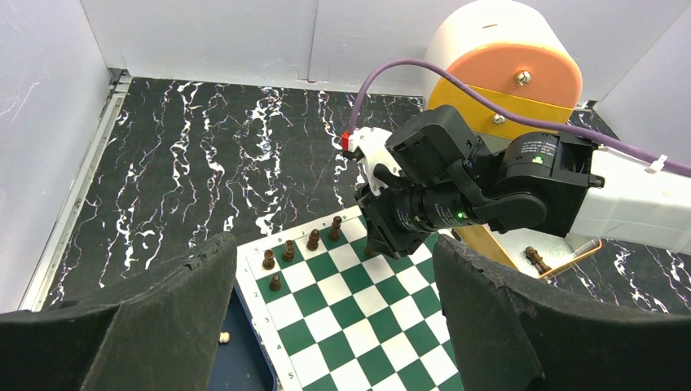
closer one (the point at (603,53), the point at (561,341)) = point at (561,341)
closer one (the point at (181,336), the point at (433,94)) = point at (181,336)
closer one (the point at (488,132), the point at (521,289)) = point at (521,289)
